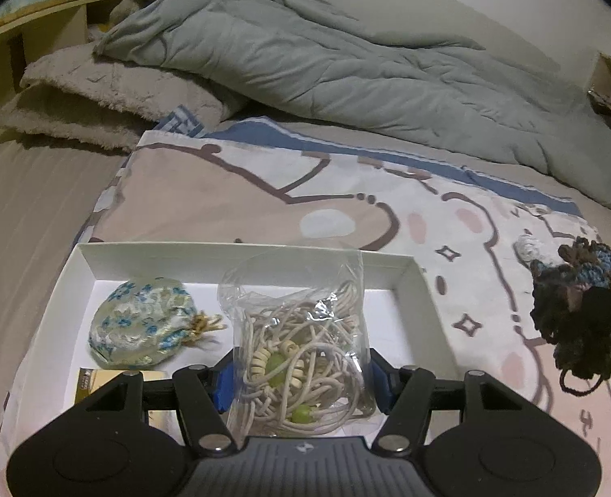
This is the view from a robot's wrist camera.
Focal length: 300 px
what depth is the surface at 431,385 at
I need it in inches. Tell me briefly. The z-distance from the camera to the surface at 431,385 is 3.2 in.
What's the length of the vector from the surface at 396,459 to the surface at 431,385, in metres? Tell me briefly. The estimated distance from the surface at 431,385 to the surface at 396,459 is 0.038 m.
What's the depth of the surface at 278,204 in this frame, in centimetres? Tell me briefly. The surface at 278,204 lies at roughly 36.1 cm from the camera.
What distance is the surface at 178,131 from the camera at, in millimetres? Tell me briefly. From where the picture was taken, the surface at 178,131 is about 413 mm away.
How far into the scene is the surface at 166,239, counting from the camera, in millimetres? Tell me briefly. The surface at 166,239 lies at roughly 292 mm from the camera.
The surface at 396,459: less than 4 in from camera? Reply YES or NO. YES
